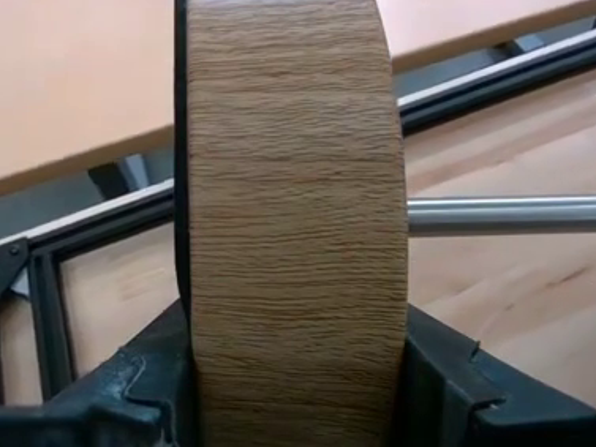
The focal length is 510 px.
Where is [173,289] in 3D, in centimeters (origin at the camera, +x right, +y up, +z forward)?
(-9.7, -5.2, 39.0)

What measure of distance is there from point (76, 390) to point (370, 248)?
0.05m

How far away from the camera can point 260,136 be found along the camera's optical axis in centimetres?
8.1

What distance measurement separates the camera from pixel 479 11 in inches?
22.15

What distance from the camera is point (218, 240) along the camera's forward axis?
0.08 metres

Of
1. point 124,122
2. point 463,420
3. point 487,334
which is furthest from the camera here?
point 124,122

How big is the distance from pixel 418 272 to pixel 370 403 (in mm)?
317

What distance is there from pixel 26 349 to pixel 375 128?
1.208 ft

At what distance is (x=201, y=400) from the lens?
79mm

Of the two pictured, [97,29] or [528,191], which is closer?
[528,191]

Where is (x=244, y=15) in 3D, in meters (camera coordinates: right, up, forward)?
(-0.009, 0.036, 0.088)

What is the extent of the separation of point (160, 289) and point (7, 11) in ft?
1.59

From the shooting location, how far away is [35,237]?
0.40 meters

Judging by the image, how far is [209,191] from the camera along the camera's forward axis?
0.08 m

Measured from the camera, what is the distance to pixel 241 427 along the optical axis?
8.1cm

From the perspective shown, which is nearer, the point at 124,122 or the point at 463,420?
the point at 463,420

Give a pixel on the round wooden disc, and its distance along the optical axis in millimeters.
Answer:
[286, 184], 81 millimeters

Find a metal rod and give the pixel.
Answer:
[557, 215]

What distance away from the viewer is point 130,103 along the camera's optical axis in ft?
1.72
